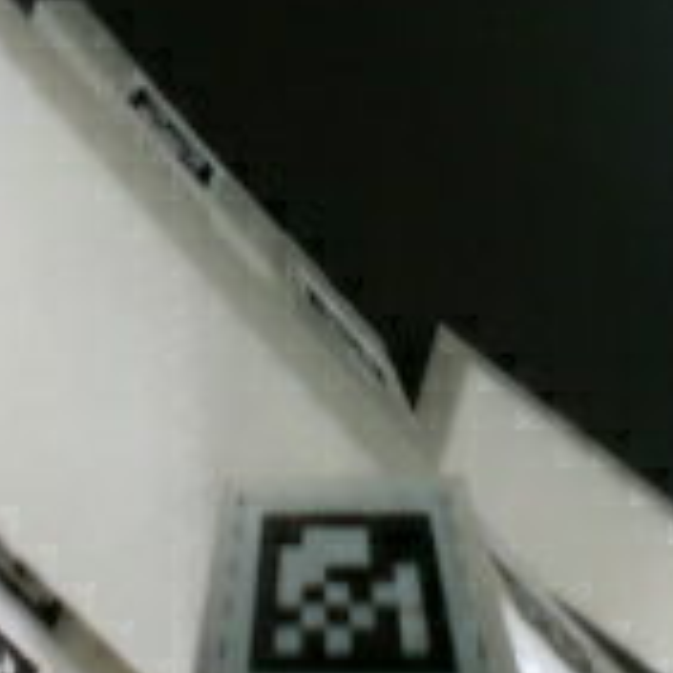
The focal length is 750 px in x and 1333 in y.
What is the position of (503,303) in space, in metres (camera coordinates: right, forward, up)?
(0.043, 0.198, 0.005)

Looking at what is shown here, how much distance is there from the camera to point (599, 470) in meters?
0.172

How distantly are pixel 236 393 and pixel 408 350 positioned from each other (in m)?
0.107

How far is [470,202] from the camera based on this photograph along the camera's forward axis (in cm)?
19.5

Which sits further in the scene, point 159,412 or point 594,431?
point 594,431

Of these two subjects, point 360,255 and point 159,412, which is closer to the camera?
point 159,412

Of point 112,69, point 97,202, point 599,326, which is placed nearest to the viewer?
point 97,202

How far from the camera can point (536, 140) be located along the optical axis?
0.195 m

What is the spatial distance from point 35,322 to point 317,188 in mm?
106

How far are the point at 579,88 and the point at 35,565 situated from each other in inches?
5.89

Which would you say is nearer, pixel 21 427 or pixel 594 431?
pixel 21 427

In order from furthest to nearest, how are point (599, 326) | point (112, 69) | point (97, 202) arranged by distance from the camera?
point (599, 326), point (112, 69), point (97, 202)

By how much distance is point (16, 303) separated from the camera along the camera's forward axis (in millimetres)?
93

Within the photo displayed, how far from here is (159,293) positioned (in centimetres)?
9.3

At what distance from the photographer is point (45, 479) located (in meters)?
0.095

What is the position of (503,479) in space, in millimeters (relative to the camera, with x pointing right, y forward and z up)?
(37, 170, -18)

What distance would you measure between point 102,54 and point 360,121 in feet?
0.206

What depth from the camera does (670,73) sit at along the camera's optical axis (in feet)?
0.644

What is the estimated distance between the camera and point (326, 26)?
18.7 cm

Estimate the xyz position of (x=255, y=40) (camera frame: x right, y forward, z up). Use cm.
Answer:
(-2.0, 18.6, 4.1)

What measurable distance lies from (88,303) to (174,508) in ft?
0.060

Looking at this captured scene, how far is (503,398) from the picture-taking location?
168mm

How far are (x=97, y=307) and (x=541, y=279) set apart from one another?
0.134 meters
